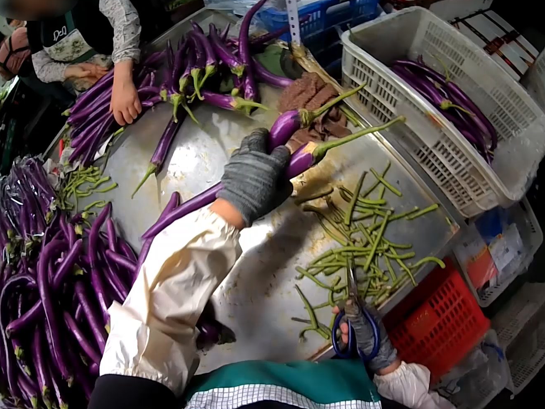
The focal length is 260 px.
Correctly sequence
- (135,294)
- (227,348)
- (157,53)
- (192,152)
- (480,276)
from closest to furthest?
1. (135,294)
2. (227,348)
3. (192,152)
4. (157,53)
5. (480,276)

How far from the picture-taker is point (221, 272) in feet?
1.11

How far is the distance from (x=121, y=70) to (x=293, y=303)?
2.371ft

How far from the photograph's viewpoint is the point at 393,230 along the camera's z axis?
45.5 centimetres

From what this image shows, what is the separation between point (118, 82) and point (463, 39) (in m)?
1.03

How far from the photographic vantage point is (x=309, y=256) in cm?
47.0

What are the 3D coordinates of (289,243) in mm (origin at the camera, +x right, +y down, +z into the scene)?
(32, 75, 488)

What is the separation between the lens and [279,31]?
56.0cm

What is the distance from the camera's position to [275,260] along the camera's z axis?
48.3 cm

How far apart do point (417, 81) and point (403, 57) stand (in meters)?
0.17

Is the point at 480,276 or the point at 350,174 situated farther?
the point at 480,276

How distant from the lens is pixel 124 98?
566mm

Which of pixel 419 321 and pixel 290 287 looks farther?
pixel 419 321

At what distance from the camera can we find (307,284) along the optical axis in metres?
0.46

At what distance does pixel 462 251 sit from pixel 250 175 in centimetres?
103.8

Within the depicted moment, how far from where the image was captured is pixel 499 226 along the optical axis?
0.82 metres

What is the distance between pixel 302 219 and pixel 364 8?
73.7 centimetres

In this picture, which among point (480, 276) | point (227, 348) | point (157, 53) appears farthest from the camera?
point (480, 276)

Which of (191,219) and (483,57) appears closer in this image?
(191,219)

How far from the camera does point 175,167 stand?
1.893 ft

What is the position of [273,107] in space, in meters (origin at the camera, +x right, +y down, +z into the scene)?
(-0.001, -0.224, 0.559)

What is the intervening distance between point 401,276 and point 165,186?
54.5cm

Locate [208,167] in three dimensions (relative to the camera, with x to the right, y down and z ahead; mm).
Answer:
(-145, -84, 560)
